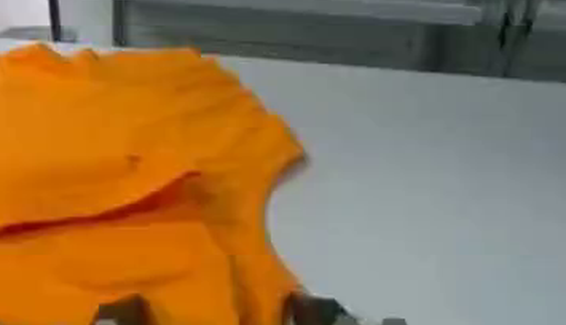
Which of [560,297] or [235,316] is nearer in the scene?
[235,316]

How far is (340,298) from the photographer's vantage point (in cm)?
24.8

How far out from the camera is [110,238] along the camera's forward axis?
263 mm

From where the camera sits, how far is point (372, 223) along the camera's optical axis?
30.8cm

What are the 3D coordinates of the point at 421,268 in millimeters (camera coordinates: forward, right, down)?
(276, 69, 54)

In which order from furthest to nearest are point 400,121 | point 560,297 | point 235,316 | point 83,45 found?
point 83,45 > point 400,121 > point 560,297 > point 235,316

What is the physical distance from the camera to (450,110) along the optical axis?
0.48m

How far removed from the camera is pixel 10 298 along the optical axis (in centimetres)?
21.6

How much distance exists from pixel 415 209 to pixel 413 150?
8.4 centimetres

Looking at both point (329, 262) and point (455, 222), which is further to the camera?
point (455, 222)

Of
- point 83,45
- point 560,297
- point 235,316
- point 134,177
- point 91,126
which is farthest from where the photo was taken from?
point 83,45

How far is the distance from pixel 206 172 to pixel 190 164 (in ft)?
0.04

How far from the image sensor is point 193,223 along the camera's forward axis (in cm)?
28.1

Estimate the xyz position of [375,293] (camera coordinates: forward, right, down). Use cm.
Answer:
(25.5, 4.3, 6.2)

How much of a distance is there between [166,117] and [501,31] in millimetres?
929

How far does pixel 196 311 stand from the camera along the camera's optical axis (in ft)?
0.73

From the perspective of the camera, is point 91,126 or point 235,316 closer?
point 235,316

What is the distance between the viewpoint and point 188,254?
256mm

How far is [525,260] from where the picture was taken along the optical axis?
295mm

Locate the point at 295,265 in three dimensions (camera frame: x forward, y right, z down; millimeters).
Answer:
(266, 6, 52)

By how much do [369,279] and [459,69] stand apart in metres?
1.22

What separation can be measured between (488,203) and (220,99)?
0.723ft

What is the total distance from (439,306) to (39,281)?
0.611 feet
